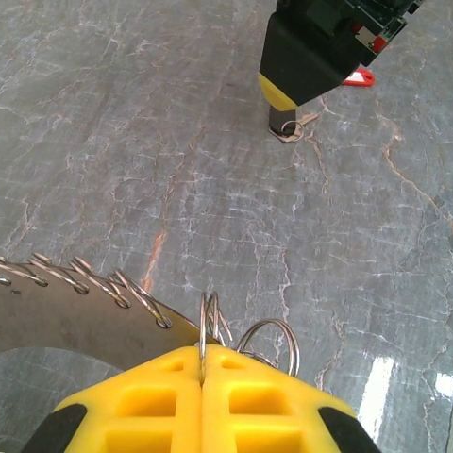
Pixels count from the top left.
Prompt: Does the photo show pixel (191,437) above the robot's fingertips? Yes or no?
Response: no

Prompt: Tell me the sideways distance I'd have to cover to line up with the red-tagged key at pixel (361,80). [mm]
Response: 156 mm to the right

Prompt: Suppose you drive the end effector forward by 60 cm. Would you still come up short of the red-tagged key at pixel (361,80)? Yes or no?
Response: no

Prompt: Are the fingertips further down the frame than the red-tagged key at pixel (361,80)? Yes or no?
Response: yes

